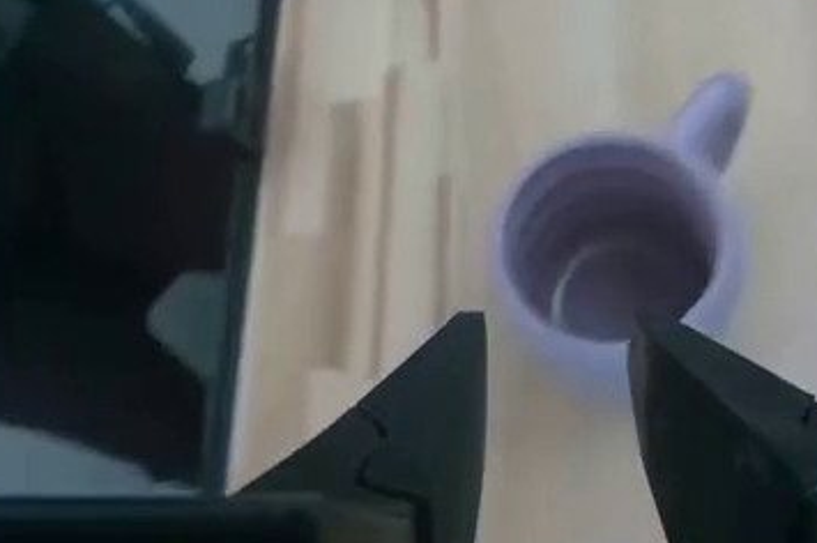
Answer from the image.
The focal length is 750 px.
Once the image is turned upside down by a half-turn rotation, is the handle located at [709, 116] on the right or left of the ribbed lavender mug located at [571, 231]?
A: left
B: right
A

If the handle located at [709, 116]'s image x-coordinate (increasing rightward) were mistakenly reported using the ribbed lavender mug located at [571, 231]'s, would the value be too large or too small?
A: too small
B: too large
A

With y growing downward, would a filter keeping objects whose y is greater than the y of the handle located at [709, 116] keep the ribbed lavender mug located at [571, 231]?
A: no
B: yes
B

